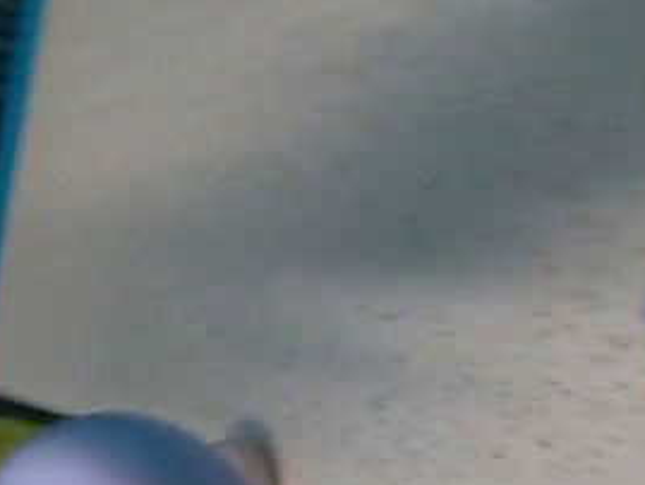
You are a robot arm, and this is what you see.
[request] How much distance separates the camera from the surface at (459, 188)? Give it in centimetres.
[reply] approx. 34.6 centimetres
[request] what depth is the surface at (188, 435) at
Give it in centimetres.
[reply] approx. 12.9 centimetres
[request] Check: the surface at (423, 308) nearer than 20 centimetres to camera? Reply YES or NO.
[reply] NO
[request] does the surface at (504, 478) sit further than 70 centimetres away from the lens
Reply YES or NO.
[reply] NO
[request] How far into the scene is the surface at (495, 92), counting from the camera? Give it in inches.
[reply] approx. 13.5 inches
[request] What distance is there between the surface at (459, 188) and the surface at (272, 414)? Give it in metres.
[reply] approx. 0.134 metres
